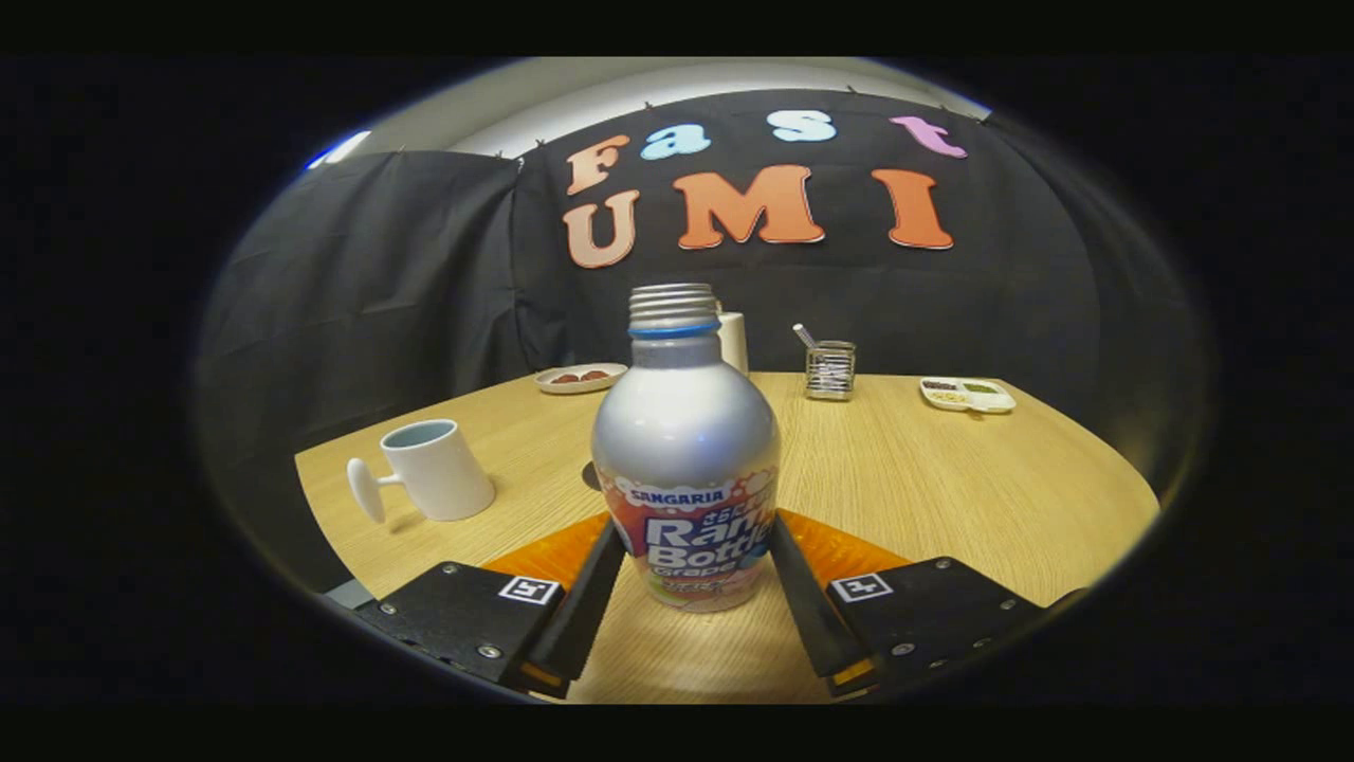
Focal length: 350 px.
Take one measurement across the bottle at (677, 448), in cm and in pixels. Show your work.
True size ≈ 5.9 cm
Edges: (592, 448), (779, 448)
Size in pixels = 779 - 592 = 187 px
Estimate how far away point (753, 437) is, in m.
0.101
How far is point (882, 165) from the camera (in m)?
0.514
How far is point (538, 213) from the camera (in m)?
0.842
